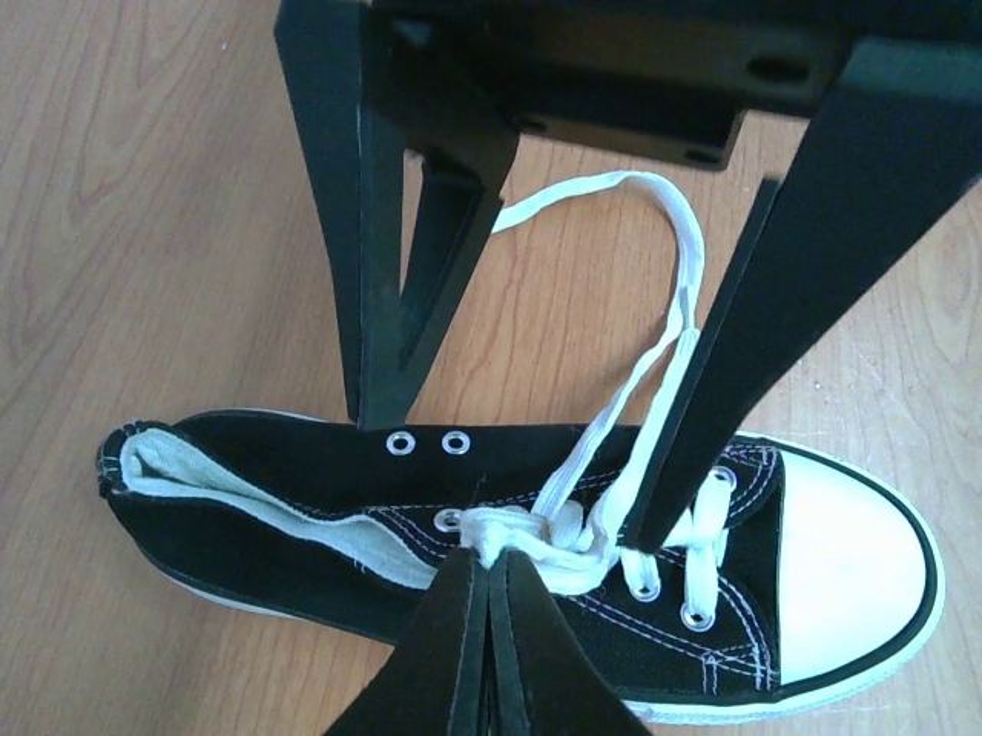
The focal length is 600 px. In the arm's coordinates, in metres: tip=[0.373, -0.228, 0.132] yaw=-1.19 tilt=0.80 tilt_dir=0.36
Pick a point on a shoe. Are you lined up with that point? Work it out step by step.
Shoe: at (792, 586)
Going straight down, the gripper lands at: (489, 587)
Error right in the picture ≈ 0.089 m
Error up in the picture ≈ 0.001 m
Picture right, in the arm's axes = (cos(yaw), sin(yaw)) = (cos(-1.19), sin(-1.19)) = (0.372, -0.928)
Picture up, in the arm's axes = (-sin(yaw), cos(yaw)) = (0.928, 0.372)
Move = error right * picture right + error up * picture up = 0.089 * (0.372, -0.928) + 0.001 * (0.928, 0.372) = (0.034, -0.082) m
Goal = tip + move = (0.373, -0.228) + (0.034, -0.082) = (0.407, -0.310) m
Length of the move = sqrt(0.034^2 + (-0.082)^2) = 0.089 m
Lined up (within 0.02 m)? 0.089 >= 0.02, so no
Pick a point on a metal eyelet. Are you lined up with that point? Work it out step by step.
Metal eyelet: at (401, 443)
Going straight down, the gripper lands at: (489, 587)
Error right in the picture ≈ -0.027 m
Error up in the picture ≈ 0.044 m
Picture right, in the arm's axes = (cos(yaw), sin(yaw)) = (cos(-1.19), sin(-1.19)) = (0.372, -0.928)
Picture up, in the arm's axes = (-sin(yaw), cos(yaw)) = (0.928, 0.372)
Move = error right * picture right + error up * picture up = -0.027 * (0.372, -0.928) + 0.044 * (0.928, 0.372) = (0.031, 0.041) m
Goal = tip + move = (0.373, -0.228) + (0.031, 0.041) = (0.404, -0.187) m
Length of the move = sqrt(0.031^2 + 0.041^2) = 0.051 m
Lined up (within 0.02 m)? 0.051 >= 0.02, so no
